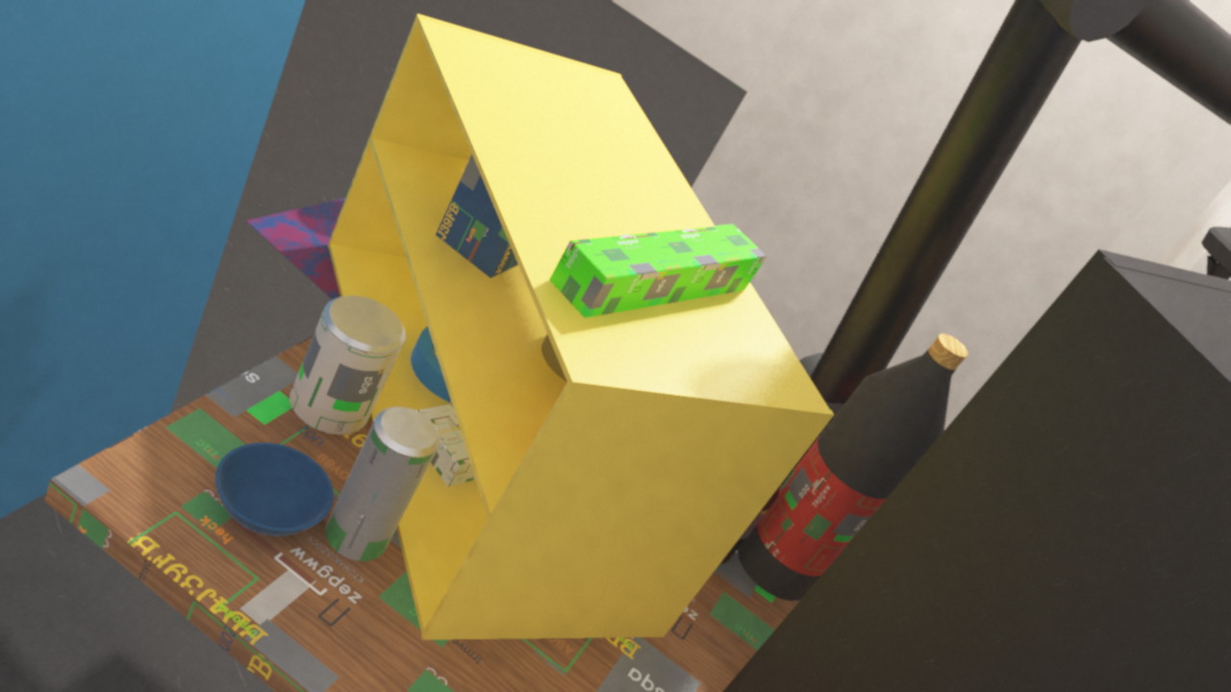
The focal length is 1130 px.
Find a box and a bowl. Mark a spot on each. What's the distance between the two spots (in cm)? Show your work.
Box: pixel (655, 268), depth ~ 83.4 cm
Bowl: pixel (273, 488), depth ~ 93.9 cm
Gap in the image plane ~ 35.9 cm
Depth gap = 93.9 - 83.4 = 10.5 cm
Distance = sqrt(gap in the image plane**2 + depth gap**2) = sqrt(35.9**2 + 10.5**2) = 37.4 cm
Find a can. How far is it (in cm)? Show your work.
Pixel: (346, 364)
Edge pixels: (321, 431), (373, 300)
Apparent span = sqrt((373 - 321)**2 + (431 - 300)**2) = 141 px
True span ~ 12.5 cm
Distance = focal length * true span / apparent span = 1130 * 12.5 / 141 = 100.2 cm
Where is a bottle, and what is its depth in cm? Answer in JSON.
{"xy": [851, 470], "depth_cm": 104.2}
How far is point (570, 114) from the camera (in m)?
1.07
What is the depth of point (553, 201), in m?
0.93
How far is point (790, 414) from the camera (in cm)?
84.9
